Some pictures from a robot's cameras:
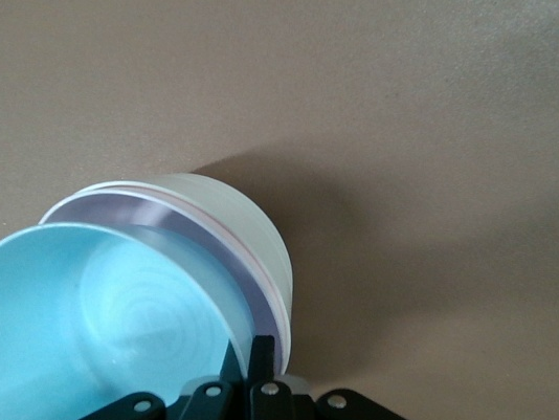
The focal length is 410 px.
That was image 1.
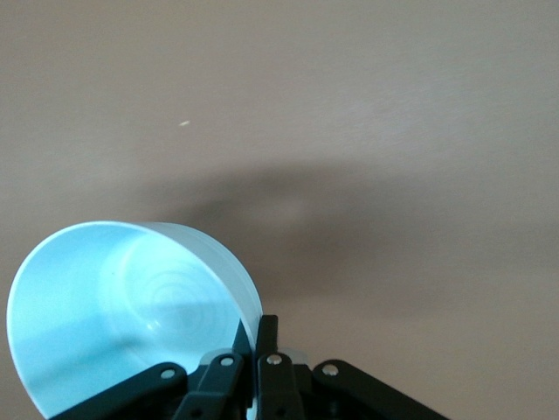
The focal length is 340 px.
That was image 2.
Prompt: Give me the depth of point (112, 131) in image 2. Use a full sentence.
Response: From the lens, point (112, 131) in image 2 is about 30.5 centimeters away.

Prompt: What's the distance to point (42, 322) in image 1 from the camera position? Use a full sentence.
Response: The camera sees point (42, 322) in image 1 at a depth of 16.4 centimeters.

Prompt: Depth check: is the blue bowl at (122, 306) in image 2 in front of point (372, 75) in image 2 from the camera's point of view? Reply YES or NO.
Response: YES

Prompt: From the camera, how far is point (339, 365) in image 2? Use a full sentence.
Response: From where the picture was taken, point (339, 365) in image 2 is about 11.0 centimeters away.

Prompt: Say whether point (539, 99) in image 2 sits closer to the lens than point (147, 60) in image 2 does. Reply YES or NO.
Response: YES

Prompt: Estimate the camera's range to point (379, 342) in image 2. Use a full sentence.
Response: The image puts point (379, 342) in image 2 at a depth of 29.7 centimeters.

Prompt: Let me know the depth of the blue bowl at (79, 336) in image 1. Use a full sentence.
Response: The range from the camera to the blue bowl at (79, 336) in image 1 is 17.6 centimeters.

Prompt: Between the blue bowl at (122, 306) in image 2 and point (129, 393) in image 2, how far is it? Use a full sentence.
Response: The 3D distance between point (129, 393) in image 2 and the blue bowl at (122, 306) in image 2 comes to 8.8 centimeters.

